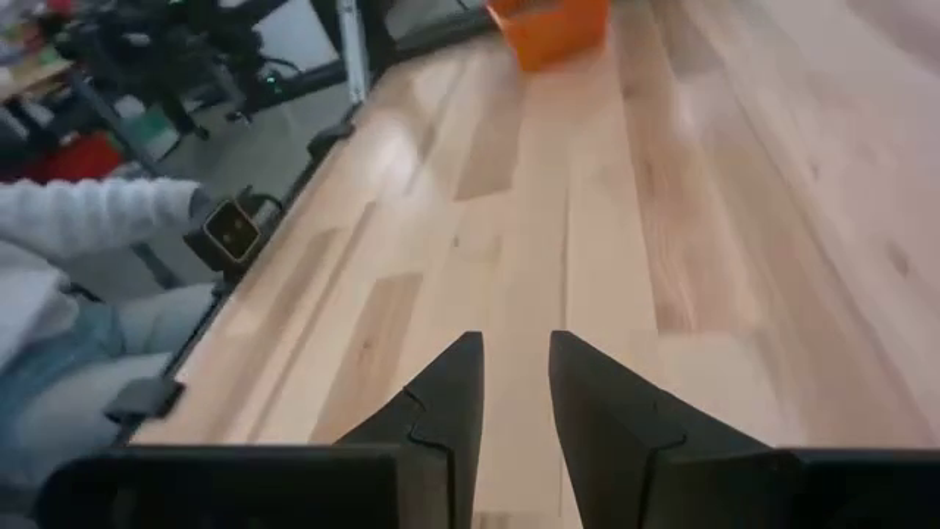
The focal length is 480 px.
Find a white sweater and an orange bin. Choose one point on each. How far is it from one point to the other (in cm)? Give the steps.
White sweater: pixel (90, 222), depth ≈ 49.3 cm
Orange bin: pixel (550, 28), depth ≈ 47.4 cm
Gap in the image plane ≈ 51.4 cm
Depth gap = 49.3 − 47.4 = 1.9 cm
Total distance = √(gap in the image plane² + depth gap²) = √(51.4² + 1.9²) = 51.4 cm
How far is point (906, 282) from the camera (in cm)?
20.0
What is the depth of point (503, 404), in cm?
22.5
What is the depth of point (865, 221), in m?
0.229
